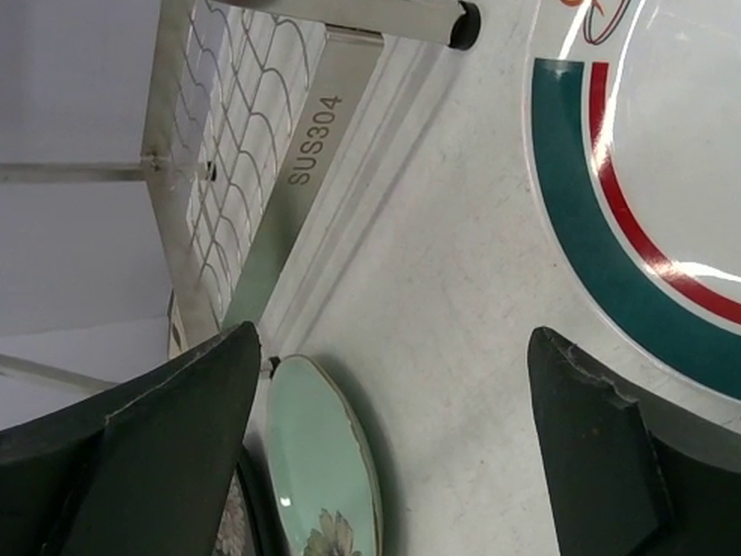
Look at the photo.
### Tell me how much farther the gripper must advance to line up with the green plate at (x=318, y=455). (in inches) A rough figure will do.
Around 4in.

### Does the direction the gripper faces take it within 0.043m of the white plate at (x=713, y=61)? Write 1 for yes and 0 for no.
0

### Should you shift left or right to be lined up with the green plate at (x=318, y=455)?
Left.

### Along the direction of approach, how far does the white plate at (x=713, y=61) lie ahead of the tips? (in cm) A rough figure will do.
Around 10cm.

